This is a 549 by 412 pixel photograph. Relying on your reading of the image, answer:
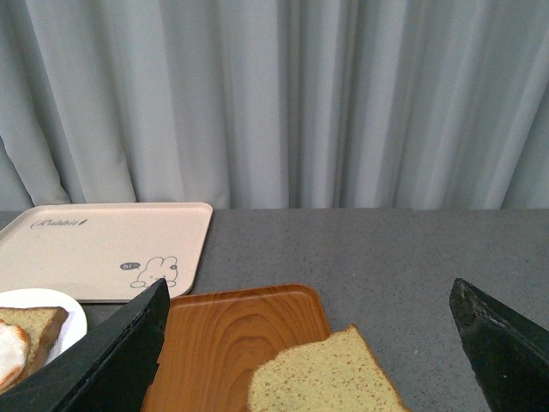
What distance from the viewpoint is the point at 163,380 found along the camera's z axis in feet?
1.252

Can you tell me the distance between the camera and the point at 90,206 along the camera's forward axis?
0.702 meters

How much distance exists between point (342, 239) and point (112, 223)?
1.446ft

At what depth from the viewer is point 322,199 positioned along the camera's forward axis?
71.0cm

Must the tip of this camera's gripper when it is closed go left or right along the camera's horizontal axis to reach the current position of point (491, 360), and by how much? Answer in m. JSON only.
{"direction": "right", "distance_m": 0.045}

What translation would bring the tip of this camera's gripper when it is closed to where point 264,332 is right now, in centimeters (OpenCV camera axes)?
(-2.1, 13.4, 33.7)

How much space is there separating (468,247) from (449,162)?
17.5 cm

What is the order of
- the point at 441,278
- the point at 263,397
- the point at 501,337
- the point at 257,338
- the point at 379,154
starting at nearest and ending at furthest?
the point at 501,337, the point at 263,397, the point at 257,338, the point at 441,278, the point at 379,154

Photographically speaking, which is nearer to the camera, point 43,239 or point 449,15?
point 449,15

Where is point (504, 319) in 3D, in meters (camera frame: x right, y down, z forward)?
(0.054, 0.026, 0.079)

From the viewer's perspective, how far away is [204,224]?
65.4cm

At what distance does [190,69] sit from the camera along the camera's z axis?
1.862 ft

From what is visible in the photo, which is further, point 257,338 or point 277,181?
point 277,181

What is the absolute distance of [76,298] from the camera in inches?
19.31

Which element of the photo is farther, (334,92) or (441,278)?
(334,92)

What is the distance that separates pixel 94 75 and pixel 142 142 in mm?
134

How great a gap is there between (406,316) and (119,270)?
43.7 cm

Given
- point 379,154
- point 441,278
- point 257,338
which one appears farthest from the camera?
point 379,154

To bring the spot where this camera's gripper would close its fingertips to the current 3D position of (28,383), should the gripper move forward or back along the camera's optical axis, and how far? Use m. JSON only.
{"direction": "back", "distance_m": 0.038}

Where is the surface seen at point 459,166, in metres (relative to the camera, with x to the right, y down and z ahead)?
(0.374, -0.088, 0.688)

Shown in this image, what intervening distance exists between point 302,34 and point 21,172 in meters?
0.577

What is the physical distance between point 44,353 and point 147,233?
10.90 inches

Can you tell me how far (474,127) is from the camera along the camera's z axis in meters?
0.649

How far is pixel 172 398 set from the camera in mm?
365

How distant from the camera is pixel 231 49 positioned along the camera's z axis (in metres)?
0.570

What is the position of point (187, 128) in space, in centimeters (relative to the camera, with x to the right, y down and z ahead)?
(-15.8, -14.8, 61.7)

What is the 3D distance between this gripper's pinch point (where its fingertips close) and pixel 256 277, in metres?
0.437
